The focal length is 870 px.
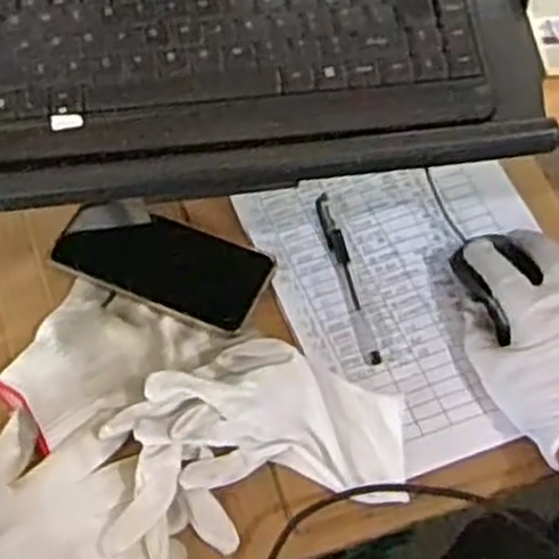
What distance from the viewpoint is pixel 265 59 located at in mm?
516

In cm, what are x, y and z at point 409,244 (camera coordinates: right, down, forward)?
(9.9, -2.7, 68.9)

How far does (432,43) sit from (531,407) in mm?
247

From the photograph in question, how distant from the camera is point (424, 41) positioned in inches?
20.57

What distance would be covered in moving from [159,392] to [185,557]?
112mm

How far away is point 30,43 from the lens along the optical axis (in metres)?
0.515

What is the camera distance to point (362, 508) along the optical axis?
1.941ft

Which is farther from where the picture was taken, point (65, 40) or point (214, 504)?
point (214, 504)

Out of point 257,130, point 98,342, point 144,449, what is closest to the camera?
point 257,130

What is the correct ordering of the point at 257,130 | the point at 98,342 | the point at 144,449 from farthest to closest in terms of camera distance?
1. the point at 98,342
2. the point at 144,449
3. the point at 257,130

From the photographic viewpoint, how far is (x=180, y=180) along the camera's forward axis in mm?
510

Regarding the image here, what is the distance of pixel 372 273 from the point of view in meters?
0.678

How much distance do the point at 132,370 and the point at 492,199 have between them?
0.312 meters

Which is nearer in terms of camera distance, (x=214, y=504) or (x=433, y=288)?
(x=214, y=504)

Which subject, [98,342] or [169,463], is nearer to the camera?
[169,463]

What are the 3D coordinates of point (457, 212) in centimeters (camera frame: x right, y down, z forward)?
(13.7, -5.2, 70.1)

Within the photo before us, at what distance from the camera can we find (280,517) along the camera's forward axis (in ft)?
1.944

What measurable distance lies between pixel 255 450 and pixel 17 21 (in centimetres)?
31.7

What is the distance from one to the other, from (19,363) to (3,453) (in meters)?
0.067

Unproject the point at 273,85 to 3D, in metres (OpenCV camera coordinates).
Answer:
(-0.004, -0.111, 0.509)

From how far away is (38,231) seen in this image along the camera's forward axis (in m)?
0.692

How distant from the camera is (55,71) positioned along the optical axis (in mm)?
505

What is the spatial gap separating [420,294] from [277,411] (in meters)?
0.151
